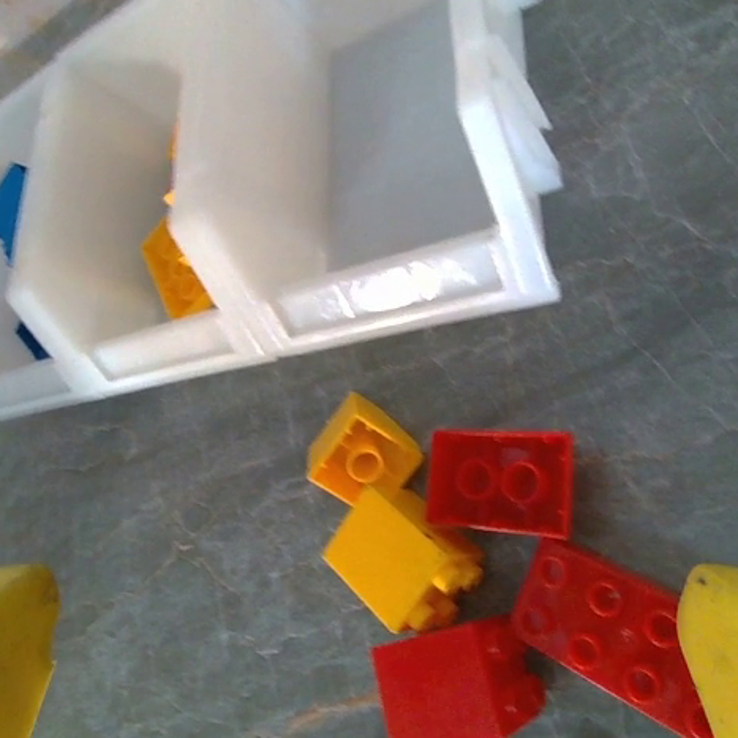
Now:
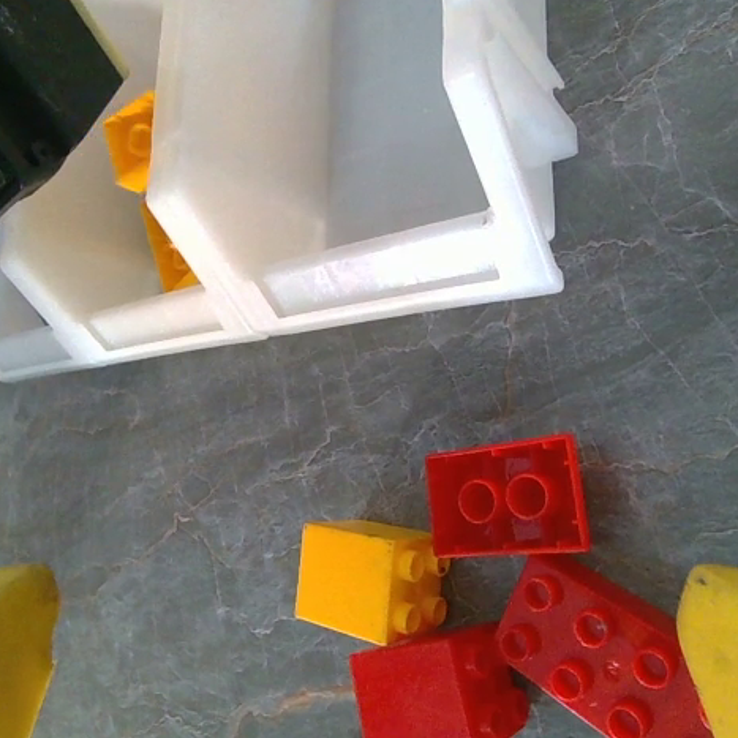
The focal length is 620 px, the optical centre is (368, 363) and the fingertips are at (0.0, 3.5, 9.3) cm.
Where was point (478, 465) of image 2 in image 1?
[482, 449]
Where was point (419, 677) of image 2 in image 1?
[443, 663]
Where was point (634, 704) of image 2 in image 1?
[648, 664]
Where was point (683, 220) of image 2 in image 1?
[657, 240]
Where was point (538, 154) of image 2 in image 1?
[529, 185]
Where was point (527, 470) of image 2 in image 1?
[525, 459]
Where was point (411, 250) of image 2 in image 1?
[422, 266]
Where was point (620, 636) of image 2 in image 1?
[631, 602]
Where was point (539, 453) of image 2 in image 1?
[538, 446]
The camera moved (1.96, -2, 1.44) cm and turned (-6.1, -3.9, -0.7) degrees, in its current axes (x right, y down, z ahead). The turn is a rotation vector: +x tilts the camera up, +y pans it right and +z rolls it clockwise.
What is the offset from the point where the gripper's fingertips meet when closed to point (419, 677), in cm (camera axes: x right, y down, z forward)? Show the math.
Same point in image 1: (443, 663)
Lens distortion: small
With the camera's turn undone = (443, 663) rotated by (6.1, 3.9, 0.7) degrees = (479, 589)
Shift in y = 589 − 677 = -88 px
Pixels from centre = 589 − 363 = 226 px
Depth = (focal length × move down − pixels from centre × move ahead) / shift = (620 × (-2) − 226 × 1.44) / (-88) = (-1240 − 325.44) / (-88) = -1565.44 / (-88) = 17.8 cm
Right of the camera = (x − centre x) × depth / focal length = (419 − 368) × 17.8 / 620 = 1.5 cm
Down from the camera = (y − centre y) × depth / focal length = (677 − 363) × 17.8 / 620 = 9.0 cm
From the fingertips = (right, down, depth) − fingertips = (1.5, 9.0, 17.8) − (0.0, 3.5, 9.3) = (1.5, 5.5, 8.5) cm
Between the fingers? no
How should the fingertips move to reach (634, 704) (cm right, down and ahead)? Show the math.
Same point in image 1: (648, 664)
Lens distortion: small
With the camera's turn undone = (648, 664) rotated by (6.1, 3.9, 0.7) degrees = (683, 598)
Shift in y = 598 − 704 = -106 px
Pixels from centre = 598 − 363 = 235 px
Depth = (focal length × move down − pixels from centre × move ahead) / shift = (620 × (-2) − 235 × 1.44) / (-106) = (-1240 − 338.4) / (-106) = -1578.4 / (-106) = 14.9 cm
Right of the camera ≈ 6.5 cm
Down from the camera ≈ 8.3 cm
From the fingertips = (right, down, depth) − fingertips = (6.5, 8.3, 14.9) − (0.0, 3.5, 9.3) = (6.5, 4.8, 5.6) cm
Between the fingers? no
